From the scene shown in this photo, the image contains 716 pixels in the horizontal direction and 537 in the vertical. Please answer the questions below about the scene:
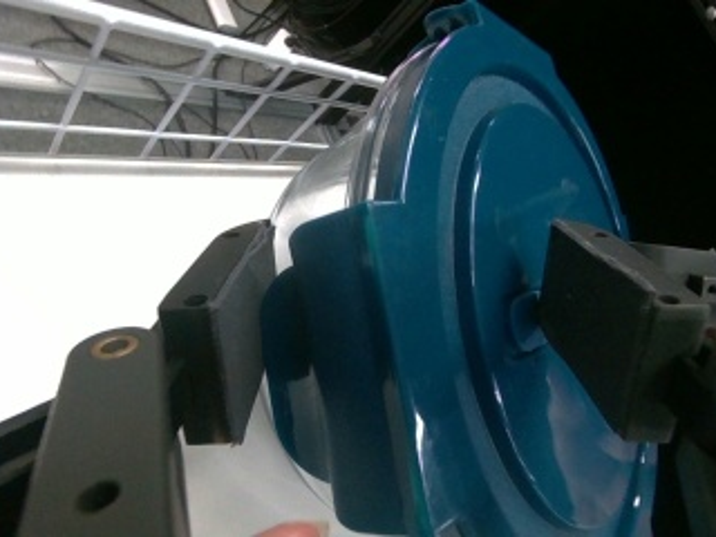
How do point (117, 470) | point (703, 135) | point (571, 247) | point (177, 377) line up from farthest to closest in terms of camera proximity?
point (703, 135), point (571, 247), point (177, 377), point (117, 470)

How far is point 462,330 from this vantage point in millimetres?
97

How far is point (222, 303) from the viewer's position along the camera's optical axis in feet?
0.258

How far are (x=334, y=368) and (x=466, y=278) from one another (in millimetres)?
32

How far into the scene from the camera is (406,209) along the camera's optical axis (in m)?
0.088

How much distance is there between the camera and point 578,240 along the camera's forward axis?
3.76 inches

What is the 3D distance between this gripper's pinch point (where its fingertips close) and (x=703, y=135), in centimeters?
115.8

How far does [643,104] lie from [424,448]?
1206mm

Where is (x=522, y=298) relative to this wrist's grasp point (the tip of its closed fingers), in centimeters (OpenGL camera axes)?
(2.5, -0.1, -0.4)

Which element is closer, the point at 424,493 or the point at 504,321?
the point at 424,493

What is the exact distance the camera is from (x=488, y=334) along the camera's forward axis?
0.100 meters

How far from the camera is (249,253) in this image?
0.095 m

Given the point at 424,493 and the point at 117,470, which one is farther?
the point at 424,493

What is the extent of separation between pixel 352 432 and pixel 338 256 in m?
0.032

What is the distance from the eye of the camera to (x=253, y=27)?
1636 millimetres

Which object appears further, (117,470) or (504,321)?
(504,321)

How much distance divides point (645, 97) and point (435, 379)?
1.199 m

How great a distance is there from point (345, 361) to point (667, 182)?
1.184 metres

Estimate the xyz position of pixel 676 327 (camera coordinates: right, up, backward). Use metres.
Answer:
(0.049, -0.009, -0.073)

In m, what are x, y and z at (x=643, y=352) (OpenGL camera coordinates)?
(0.046, -0.013, -0.076)

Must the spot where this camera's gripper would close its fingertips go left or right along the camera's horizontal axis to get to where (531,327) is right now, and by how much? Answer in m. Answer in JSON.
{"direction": "right", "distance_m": 0.028}

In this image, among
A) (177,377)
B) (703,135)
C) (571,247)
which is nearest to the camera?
(177,377)

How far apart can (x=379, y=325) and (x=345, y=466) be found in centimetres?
2.9

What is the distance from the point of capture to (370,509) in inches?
3.41

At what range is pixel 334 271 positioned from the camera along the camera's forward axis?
0.087 m

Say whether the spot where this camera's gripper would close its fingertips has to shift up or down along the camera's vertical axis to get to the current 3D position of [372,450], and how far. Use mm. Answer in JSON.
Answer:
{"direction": "down", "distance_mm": 26}

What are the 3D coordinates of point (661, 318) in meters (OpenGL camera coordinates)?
(0.047, -0.008, -0.073)
